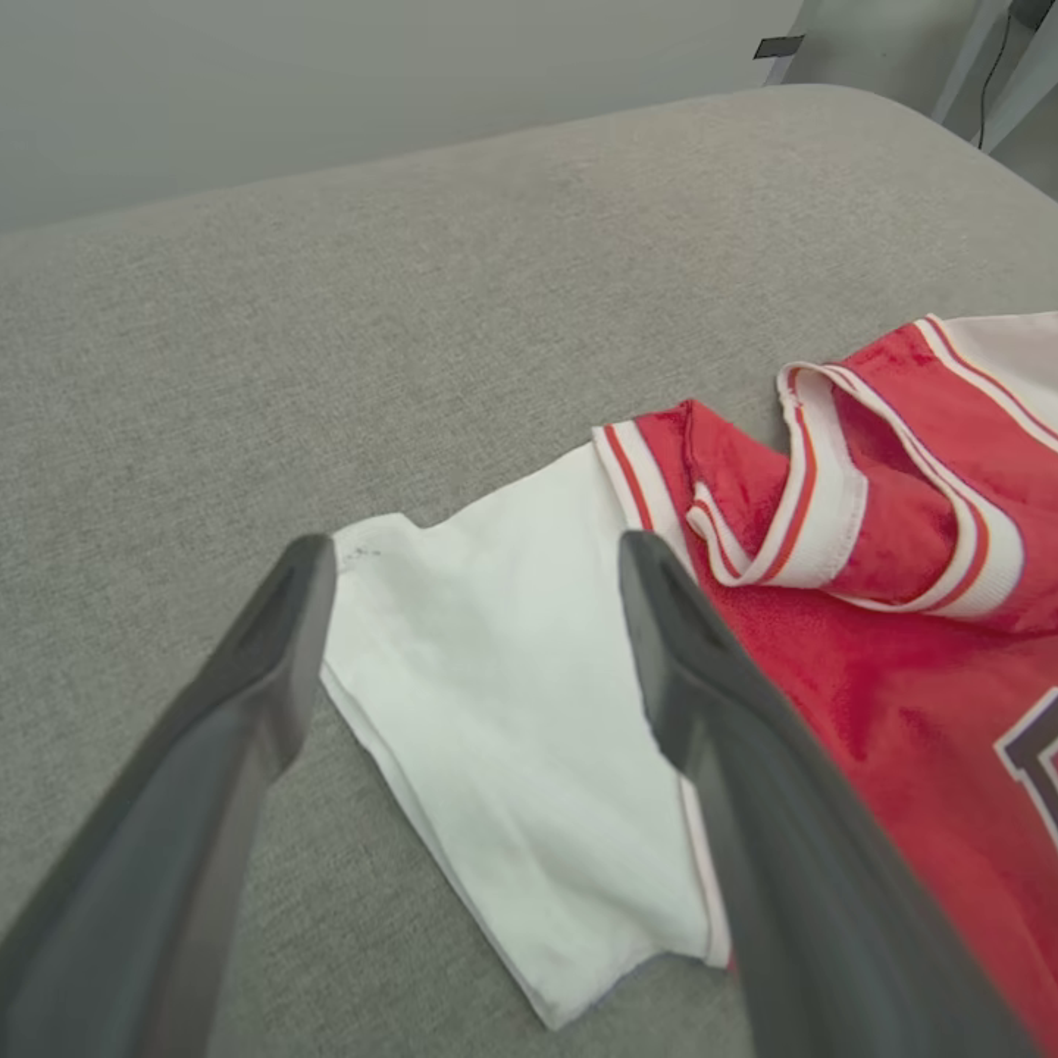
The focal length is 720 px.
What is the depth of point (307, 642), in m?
0.087
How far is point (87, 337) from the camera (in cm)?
25.3
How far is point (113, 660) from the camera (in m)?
0.186
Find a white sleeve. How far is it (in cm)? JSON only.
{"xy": [481, 659], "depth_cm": 19.8}
